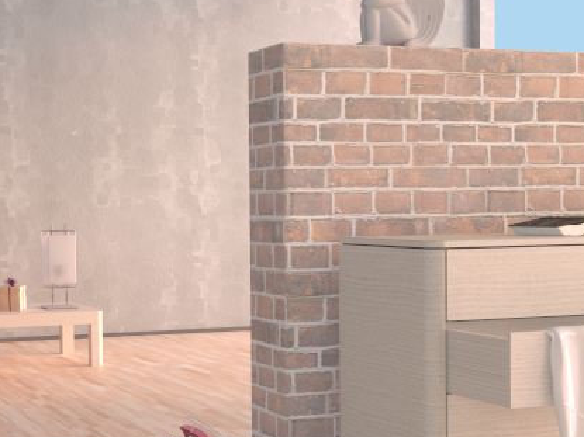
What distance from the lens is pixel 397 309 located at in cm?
263

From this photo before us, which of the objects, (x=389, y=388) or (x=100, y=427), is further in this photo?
(x=100, y=427)

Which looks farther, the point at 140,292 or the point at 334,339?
the point at 140,292

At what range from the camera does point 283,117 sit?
287 cm

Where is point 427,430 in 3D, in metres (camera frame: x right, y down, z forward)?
(0.27, 0.43, 2.53)

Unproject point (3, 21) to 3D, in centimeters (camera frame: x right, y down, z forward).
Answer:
(-146, -100, 622)

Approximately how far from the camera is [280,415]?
2902mm

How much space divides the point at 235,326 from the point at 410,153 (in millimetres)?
3887

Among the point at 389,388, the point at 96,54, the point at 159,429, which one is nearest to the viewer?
the point at 389,388

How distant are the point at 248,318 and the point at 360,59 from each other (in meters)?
3.98

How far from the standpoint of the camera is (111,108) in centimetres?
647

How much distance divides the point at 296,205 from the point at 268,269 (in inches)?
7.0

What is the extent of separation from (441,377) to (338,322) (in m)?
0.46

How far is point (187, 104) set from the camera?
21.8 ft

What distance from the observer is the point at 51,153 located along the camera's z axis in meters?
6.33

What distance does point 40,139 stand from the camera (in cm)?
631

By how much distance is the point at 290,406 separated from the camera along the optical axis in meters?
2.88

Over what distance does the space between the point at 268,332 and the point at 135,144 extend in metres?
3.71

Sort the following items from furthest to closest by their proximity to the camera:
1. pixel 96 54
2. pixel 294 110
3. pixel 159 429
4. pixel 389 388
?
pixel 96 54
pixel 159 429
pixel 294 110
pixel 389 388

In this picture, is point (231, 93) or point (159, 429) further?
point (231, 93)

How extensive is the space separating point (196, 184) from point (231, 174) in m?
0.21

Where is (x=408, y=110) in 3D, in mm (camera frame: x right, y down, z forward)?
(272, -255, 3006)

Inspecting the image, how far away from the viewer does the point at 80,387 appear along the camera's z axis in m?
4.67
